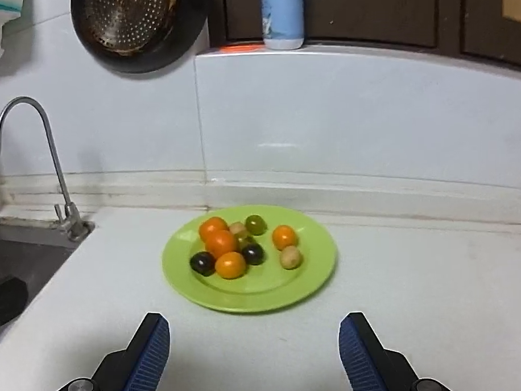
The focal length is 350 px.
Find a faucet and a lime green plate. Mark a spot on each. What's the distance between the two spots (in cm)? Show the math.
Faucet: pixel (70, 219), depth ≈ 52.0 cm
Lime green plate: pixel (266, 286), depth ≈ 40.1 cm
Difference across the image ≈ 32.4 cm
Depth difference = 52.0 - 40.1 = 11.9 cm
Straight-line distance = sqrt(difference across the image^2 + depth difference^2) = sqrt(32.4^2 + 11.9^2) = 34.5 cm
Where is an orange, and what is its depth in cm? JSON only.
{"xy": [231, 266], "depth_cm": 40.4}
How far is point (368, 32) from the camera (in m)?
0.457
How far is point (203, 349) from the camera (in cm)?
33.1
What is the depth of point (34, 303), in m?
0.388
